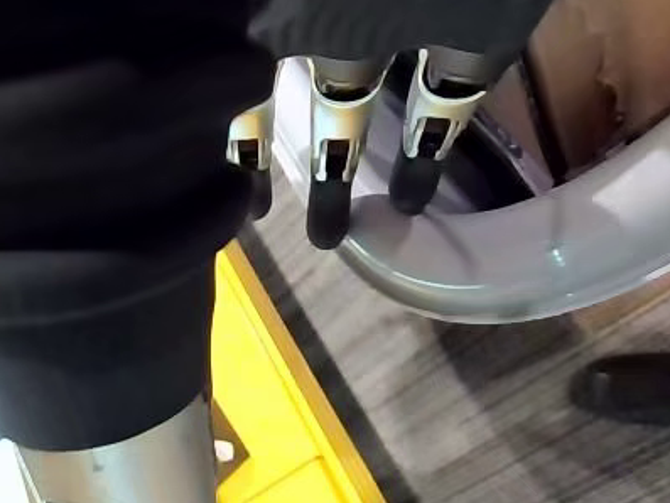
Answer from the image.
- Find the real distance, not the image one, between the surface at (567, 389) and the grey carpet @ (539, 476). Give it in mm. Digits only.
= 103
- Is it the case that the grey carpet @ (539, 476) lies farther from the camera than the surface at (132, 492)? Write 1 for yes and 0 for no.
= 1
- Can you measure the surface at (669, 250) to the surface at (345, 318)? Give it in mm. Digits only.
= 613
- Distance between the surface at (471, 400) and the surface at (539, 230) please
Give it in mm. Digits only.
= 541
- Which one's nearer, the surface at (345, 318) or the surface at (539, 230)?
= surface at (539, 230)
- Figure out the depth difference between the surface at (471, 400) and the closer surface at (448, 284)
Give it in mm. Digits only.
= 488
